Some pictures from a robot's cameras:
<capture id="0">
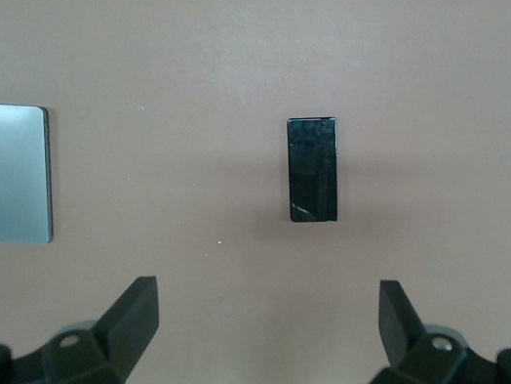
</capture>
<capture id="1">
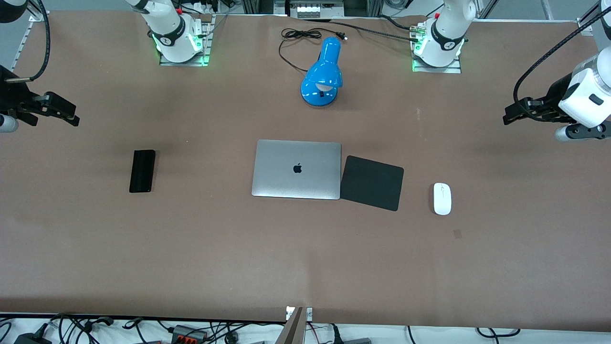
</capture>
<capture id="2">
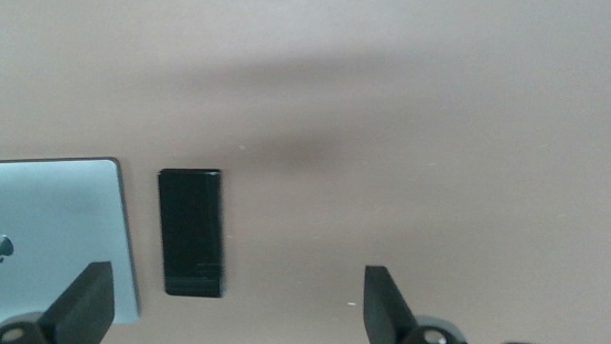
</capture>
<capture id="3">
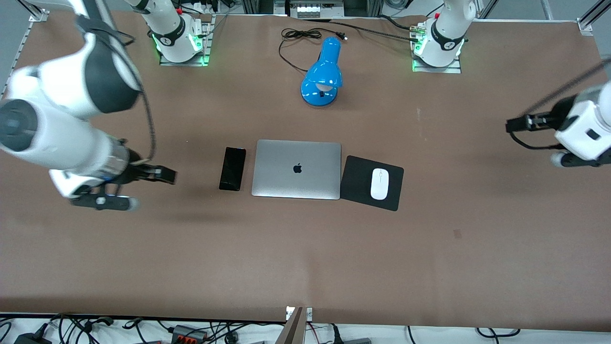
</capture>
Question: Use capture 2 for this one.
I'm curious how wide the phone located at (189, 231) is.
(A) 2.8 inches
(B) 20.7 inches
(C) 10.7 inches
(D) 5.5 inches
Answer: A

